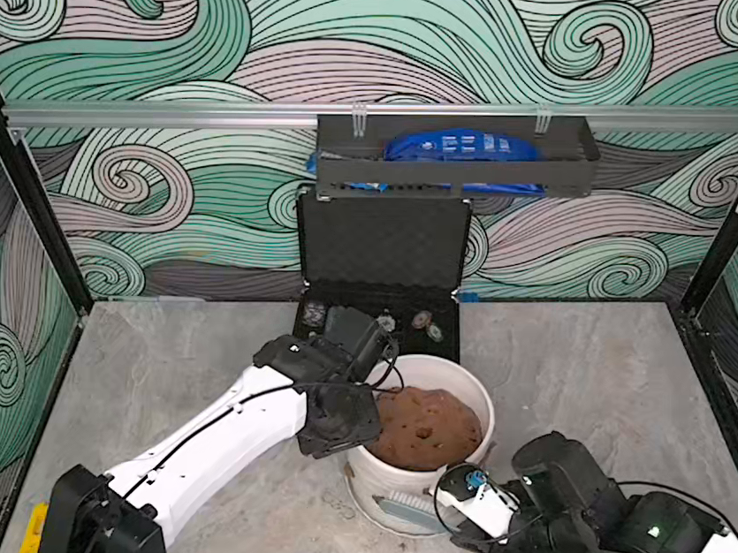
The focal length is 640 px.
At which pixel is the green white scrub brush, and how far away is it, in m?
(409, 503), 0.750 m
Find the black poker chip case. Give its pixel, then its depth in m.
(400, 260), 1.152 m
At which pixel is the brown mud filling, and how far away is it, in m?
(428, 429), 0.920 m
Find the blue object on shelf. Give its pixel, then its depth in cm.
(407, 148), 94.6 cm
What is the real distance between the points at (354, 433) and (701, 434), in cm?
63.3
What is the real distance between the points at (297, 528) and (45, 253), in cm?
67.1
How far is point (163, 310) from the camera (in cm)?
122.9
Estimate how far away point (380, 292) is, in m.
1.201
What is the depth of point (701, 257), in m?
1.202
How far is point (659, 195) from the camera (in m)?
1.103
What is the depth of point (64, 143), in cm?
102.0
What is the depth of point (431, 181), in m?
0.915
